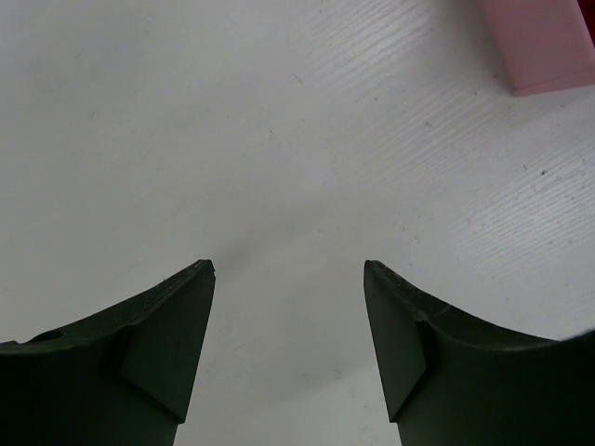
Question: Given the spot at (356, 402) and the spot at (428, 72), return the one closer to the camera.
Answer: The spot at (428, 72) sits closer.

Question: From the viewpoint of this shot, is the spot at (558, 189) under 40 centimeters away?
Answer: yep

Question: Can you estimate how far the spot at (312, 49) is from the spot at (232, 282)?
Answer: Just about 15.5 centimeters.

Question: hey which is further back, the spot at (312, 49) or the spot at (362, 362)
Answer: I'd go with the spot at (362, 362).

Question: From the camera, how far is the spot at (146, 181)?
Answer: 23.8 centimeters or so.

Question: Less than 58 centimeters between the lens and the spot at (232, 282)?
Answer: yep

